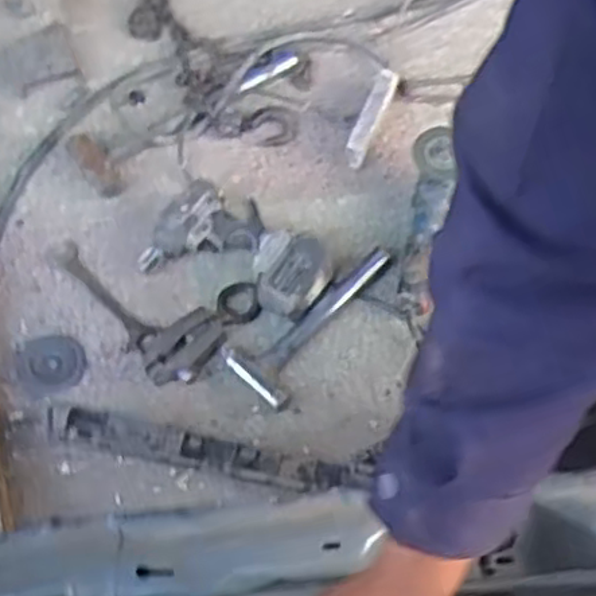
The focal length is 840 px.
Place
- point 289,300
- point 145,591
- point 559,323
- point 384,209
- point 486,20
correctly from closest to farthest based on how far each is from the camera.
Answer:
1. point 559,323
2. point 145,591
3. point 289,300
4. point 384,209
5. point 486,20

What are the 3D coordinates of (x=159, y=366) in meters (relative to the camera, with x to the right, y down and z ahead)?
(-0.194, 0.100, 1.208)

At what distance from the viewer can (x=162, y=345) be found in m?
1.238

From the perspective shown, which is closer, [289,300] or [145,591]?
[145,591]

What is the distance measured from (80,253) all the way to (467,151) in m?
1.054

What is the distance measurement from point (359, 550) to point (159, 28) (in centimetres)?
112.5

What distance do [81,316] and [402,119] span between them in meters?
0.604

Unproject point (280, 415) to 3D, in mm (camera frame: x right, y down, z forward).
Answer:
(-24, 168, 1199)

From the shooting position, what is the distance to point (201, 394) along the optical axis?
1.223m

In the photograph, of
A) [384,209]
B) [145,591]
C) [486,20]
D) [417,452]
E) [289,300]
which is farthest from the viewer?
[486,20]

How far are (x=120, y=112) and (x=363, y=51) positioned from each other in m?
0.429

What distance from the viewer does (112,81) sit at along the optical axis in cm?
150.7

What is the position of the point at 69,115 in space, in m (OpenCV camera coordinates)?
(-0.376, -0.298, 1.480)

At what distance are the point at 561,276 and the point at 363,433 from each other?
2.869 ft

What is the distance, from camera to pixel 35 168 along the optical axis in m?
1.429

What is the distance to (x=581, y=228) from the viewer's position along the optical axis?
32.9cm

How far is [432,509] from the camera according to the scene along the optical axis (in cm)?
44.1

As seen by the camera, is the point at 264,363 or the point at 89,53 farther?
the point at 89,53

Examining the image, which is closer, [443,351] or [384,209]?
[443,351]

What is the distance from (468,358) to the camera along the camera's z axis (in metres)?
0.387

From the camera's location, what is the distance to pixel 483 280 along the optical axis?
365 mm

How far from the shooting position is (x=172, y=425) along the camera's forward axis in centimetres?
117.4

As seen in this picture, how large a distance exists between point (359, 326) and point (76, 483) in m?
0.464
